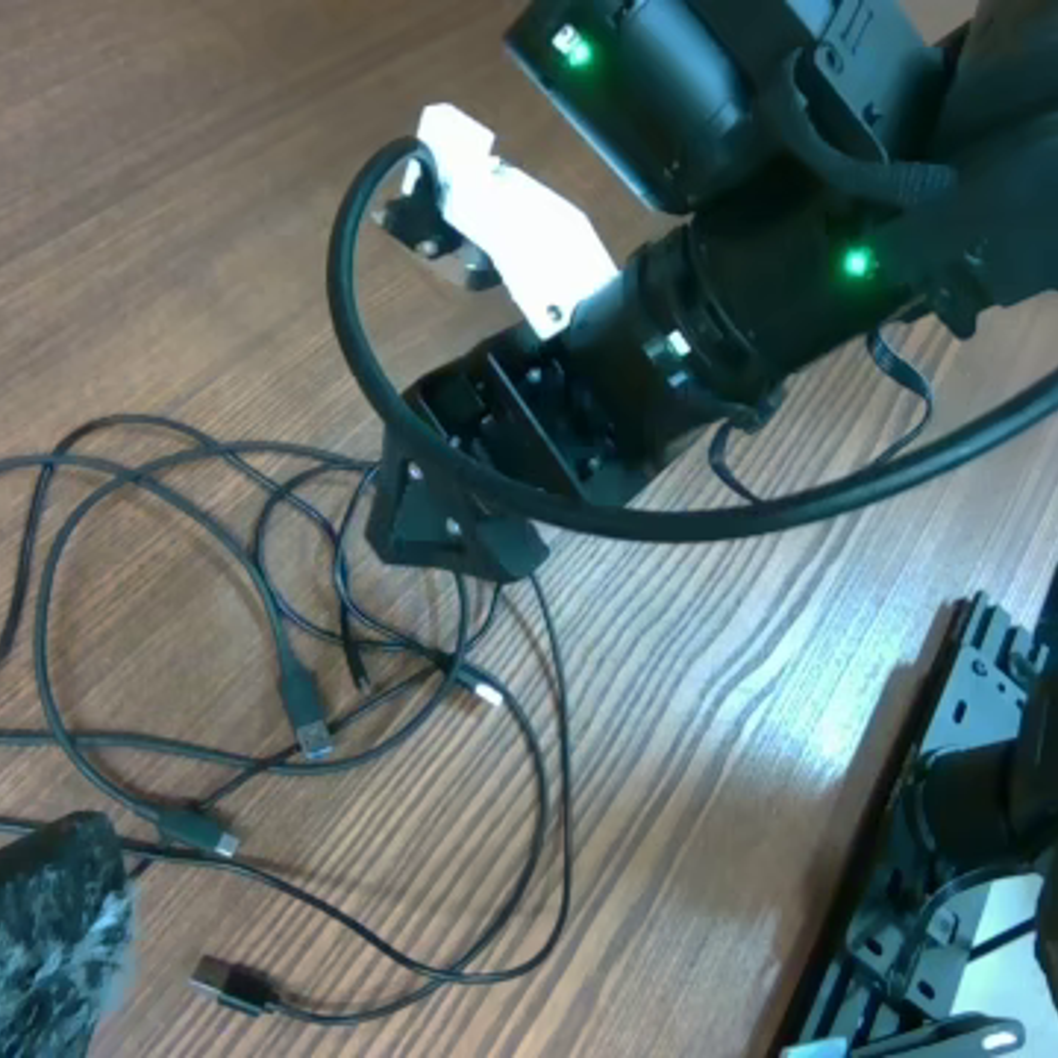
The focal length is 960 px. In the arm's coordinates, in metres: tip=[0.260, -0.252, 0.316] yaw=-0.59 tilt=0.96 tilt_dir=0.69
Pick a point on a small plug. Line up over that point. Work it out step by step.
Small plug: pixel (224, 983)
Going straight down, the gripper lands at: (270, 948)
Error right in the image ≈ -0.016 m
Error up in the image ≈ -0.013 m
Image right, in the arm's axes = (cos(yaw), sin(yaw)) = (cos(-0.59), sin(-0.59)) = (0.831, -0.556)
Image up, in the arm's axes = (-sin(yaw), cos(yaw)) = (0.556, 0.831)
Move = error right × image right + error up × image up = -0.016 × (0.831, -0.556) + (-0.013) × (0.556, 0.831) = (-0.021, -0.002) m
Target = tip + move = (0.260, -0.252) + (-0.021, -0.002) = (0.239, -0.254) m
Distance to move = √((-0.021)² + (-0.002)²) = 0.021 m
Lined up before moving (within 0.02 m)? 0.021 ≥ 0.02, so no
